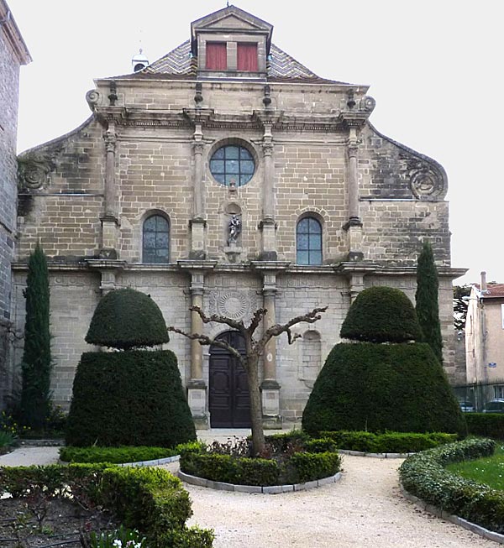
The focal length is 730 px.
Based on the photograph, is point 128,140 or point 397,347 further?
point 128,140

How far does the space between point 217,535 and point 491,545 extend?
270cm

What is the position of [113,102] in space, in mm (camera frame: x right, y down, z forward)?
(-3973, -4927, 20953)

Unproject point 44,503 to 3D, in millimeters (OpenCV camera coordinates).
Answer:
(-2038, 2265, 7172)

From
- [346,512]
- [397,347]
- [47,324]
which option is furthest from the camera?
[47,324]

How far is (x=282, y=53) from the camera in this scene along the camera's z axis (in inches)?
966

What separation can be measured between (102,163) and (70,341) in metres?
5.25

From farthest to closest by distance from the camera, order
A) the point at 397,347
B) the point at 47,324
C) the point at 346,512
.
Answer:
the point at 47,324 > the point at 397,347 > the point at 346,512

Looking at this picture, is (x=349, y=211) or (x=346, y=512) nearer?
(x=346, y=512)

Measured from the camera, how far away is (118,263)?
1983 centimetres

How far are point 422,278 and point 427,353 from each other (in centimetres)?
562

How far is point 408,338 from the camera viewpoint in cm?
1470

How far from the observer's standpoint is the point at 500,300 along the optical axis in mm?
33031

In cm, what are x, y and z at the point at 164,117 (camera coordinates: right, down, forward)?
(-256, -455, 2122)

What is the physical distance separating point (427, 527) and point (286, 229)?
1386 centimetres

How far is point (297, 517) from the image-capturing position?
327 inches

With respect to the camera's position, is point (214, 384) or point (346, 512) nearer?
point (346, 512)

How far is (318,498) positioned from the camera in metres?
9.45

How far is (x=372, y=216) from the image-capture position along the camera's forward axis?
69.5 feet

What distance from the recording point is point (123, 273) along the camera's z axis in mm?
20359

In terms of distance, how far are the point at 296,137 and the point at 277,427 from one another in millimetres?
8451

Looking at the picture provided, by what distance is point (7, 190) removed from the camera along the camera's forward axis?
1989cm

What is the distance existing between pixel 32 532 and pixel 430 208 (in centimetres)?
1678
